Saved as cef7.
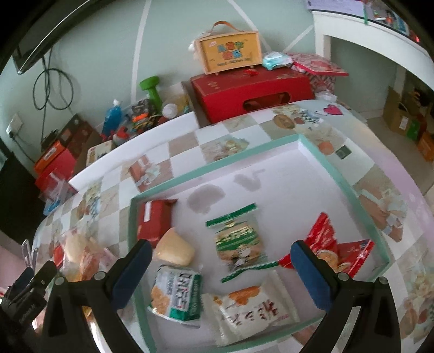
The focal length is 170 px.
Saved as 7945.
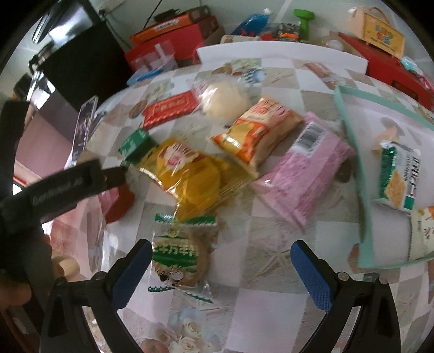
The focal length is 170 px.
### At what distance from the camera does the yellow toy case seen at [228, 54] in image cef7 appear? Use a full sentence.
The depth at the yellow toy case seen at [228, 54] in image cef7 is 39.9 centimetres.

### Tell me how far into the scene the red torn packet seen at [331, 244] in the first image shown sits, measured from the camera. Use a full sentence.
Relative to the camera, the red torn packet seen at [331, 244] in the first image shown sits at a depth of 12.0 centimetres.

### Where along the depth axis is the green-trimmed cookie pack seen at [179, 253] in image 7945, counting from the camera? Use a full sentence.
The range from the camera to the green-trimmed cookie pack seen at [179, 253] in image 7945 is 13.3 centimetres.

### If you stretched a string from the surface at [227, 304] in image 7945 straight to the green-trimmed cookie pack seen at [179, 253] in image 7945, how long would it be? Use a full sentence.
The estimated distance from the green-trimmed cookie pack seen at [179, 253] in image 7945 to the surface at [227, 304] in image 7945 is 6.4 centimetres.

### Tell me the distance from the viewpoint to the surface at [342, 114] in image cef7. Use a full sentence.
The estimated depth of the surface at [342, 114] in image cef7 from the camera is 28.5 centimetres.

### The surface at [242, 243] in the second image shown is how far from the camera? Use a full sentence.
Measured from the camera, the surface at [242, 243] in the second image shown is 14.3 centimetres away.

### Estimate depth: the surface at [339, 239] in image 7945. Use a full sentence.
The surface at [339, 239] in image 7945 appears at a camera distance of 12.0 centimetres.

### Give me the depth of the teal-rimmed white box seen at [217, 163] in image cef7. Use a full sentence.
The camera is separated from the teal-rimmed white box seen at [217, 163] in image cef7 by 24.1 centimetres.

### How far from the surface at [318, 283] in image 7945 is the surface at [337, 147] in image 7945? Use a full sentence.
The 3D distance between the surface at [337, 147] in image 7945 and the surface at [318, 283] in image 7945 comes to 11.1 centimetres.

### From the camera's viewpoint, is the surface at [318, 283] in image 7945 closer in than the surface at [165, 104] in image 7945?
yep

